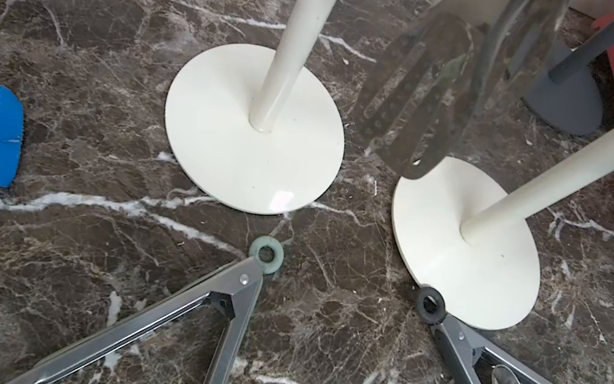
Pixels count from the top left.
- Distance from camera to the spot at x=553, y=297 minus distance to the spot at x=48, y=133: what is it? [cm]
- approximately 9.0 cm
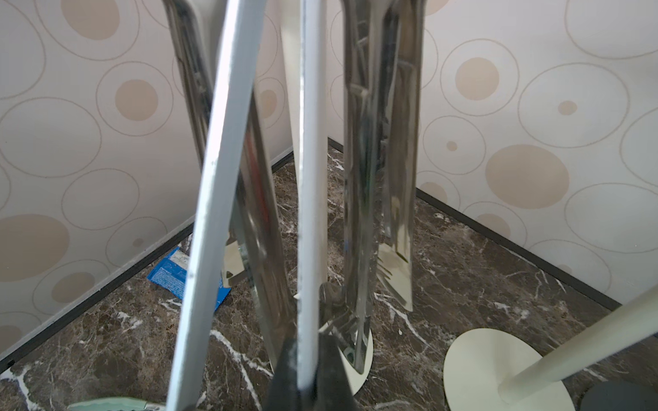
- Distance from camera to the spot at x=85, y=232 minus distance to the spot at x=214, y=288: what is it? [cm]
- approximately 35.9 cm
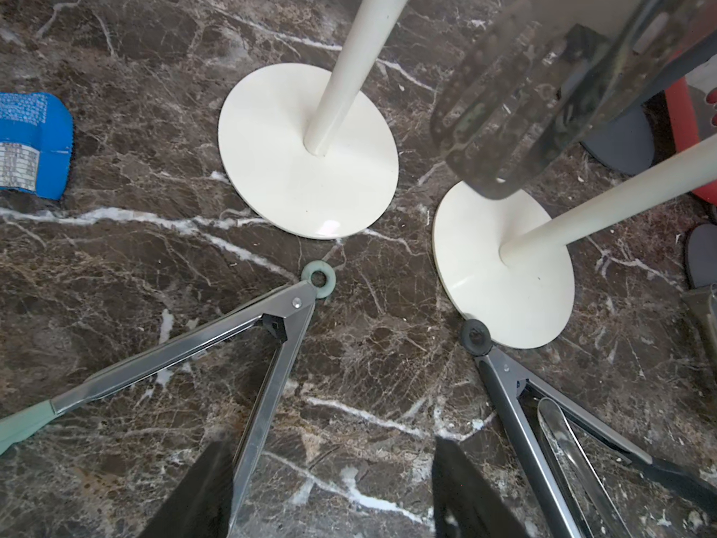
- Distance from camera to the spot at x=414, y=244 minus distance to the spot at x=25, y=461: what is it? [cm]
- approximately 12.1 cm
